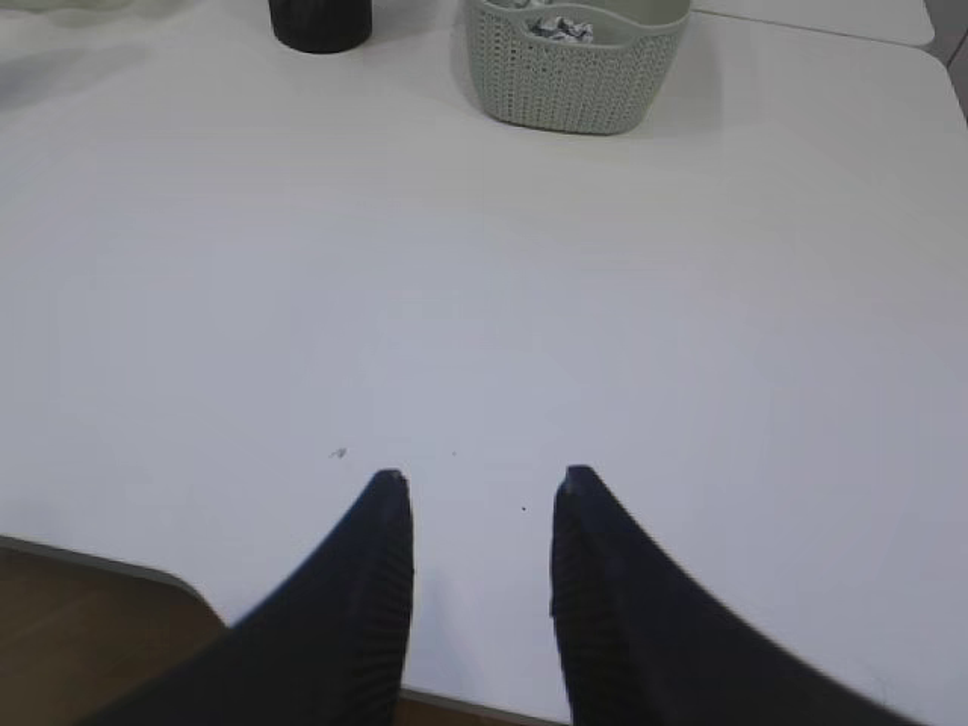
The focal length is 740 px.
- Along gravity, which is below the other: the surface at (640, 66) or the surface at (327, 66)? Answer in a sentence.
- Of the surface at (640, 66) and the surface at (327, 66), the surface at (327, 66) is lower.
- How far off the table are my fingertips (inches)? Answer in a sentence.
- The fingertips are 8.7 in off the table.
